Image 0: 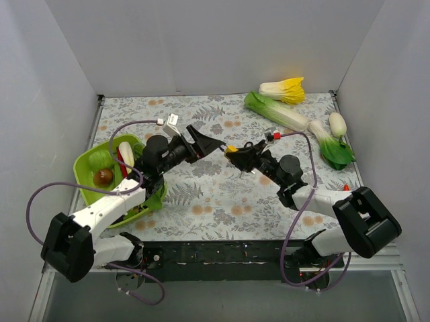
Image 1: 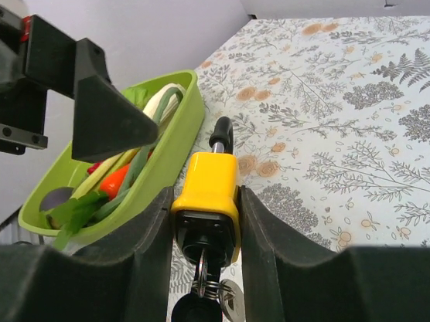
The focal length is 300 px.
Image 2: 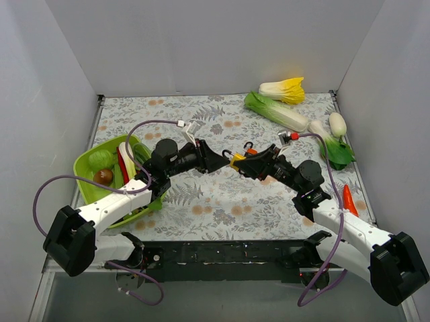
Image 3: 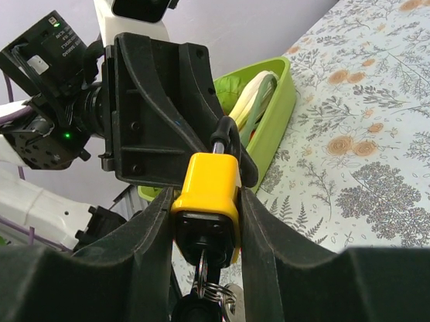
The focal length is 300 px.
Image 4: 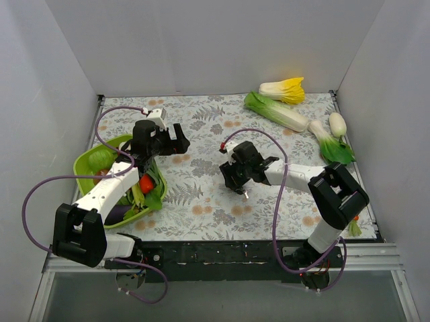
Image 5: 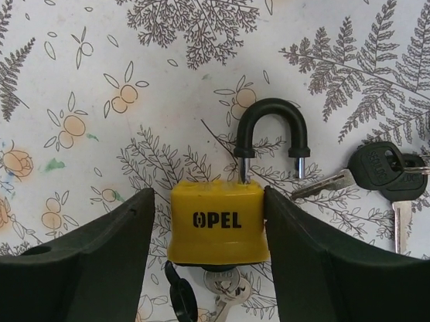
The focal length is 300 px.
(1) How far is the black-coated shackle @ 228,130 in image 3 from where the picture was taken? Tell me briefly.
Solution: 16.0 cm from the camera.
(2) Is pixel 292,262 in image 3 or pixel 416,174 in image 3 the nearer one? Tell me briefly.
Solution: Closer: pixel 292,262 in image 3
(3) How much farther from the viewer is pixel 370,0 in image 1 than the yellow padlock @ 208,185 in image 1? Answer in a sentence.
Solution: I'd say 41.9 cm.
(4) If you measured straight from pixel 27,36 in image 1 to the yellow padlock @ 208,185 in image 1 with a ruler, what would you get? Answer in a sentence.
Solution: The distance is about 17.7 cm.
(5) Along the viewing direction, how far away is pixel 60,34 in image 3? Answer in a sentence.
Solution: Its depth is about 24.0 cm.
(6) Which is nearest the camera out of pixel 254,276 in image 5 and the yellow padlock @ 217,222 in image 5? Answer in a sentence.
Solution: The nearer one is the yellow padlock @ 217,222 in image 5.
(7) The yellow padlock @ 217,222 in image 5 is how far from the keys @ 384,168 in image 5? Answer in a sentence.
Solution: I get 8.2 cm.
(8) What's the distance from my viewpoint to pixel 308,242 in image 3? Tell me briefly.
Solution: Somewhere near 8.2 cm.
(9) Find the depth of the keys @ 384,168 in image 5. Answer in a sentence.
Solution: It's about 14.2 cm away.
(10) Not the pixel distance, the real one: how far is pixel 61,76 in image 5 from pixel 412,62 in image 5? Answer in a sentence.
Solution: I'd say 17.4 cm.
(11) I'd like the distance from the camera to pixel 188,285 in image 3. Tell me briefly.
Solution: Approximately 47.7 cm.
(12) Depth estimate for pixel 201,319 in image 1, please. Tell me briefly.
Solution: Looks like 11.2 cm.
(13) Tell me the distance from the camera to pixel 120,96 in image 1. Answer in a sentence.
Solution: It's 21.1 cm away.
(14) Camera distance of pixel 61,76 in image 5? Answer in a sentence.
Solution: Pixel 61,76 in image 5 sits about 16.0 cm away.
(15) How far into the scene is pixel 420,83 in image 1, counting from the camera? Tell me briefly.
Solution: 38.5 cm or so.
